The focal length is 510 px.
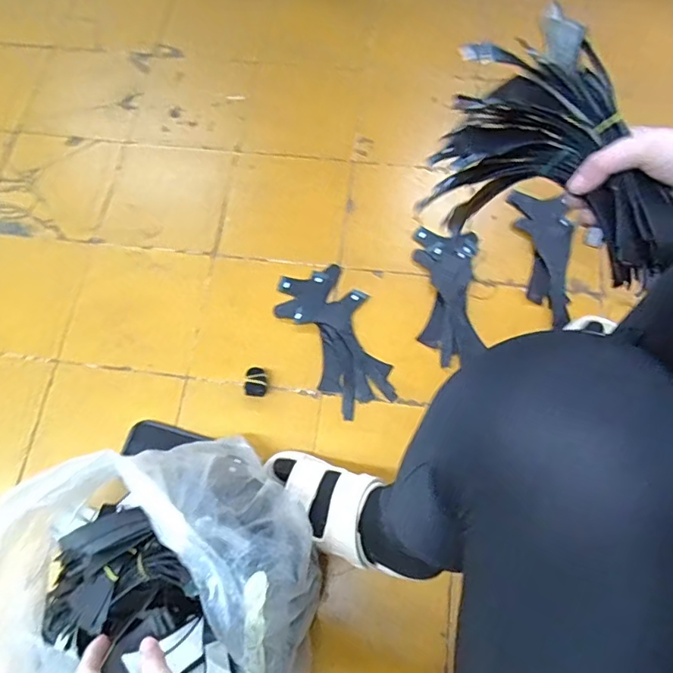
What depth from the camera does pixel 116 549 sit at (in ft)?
1.745

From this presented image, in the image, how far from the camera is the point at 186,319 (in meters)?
0.770

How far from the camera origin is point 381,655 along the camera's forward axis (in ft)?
2.084

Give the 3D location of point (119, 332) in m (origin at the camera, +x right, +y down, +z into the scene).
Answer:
(-0.322, -0.006, 0.762)

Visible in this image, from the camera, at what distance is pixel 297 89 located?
92.1cm

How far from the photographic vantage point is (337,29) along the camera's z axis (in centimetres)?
94.0

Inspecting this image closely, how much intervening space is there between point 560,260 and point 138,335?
639 millimetres

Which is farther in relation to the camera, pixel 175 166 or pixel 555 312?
pixel 175 166

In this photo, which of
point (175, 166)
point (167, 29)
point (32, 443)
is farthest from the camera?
point (167, 29)

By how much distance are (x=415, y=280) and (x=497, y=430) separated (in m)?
0.545

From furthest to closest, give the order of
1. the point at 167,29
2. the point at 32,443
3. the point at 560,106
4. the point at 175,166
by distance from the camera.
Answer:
the point at 167,29 → the point at 175,166 → the point at 32,443 → the point at 560,106

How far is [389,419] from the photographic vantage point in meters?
0.716

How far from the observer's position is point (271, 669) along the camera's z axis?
48.0 centimetres

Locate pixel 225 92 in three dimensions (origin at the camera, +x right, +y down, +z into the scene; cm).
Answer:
(-19.3, -42.3, 89.2)

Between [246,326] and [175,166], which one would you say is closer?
[246,326]

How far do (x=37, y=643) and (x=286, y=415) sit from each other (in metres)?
0.367

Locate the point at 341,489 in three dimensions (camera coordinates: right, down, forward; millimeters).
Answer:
(6, 187, 624)

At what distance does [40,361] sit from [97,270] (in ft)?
0.511

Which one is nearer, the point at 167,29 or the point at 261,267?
the point at 261,267

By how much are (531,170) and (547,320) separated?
0.410 metres

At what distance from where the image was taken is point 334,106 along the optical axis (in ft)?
3.058

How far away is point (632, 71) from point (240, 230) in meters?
0.807

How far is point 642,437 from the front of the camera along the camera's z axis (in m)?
0.232
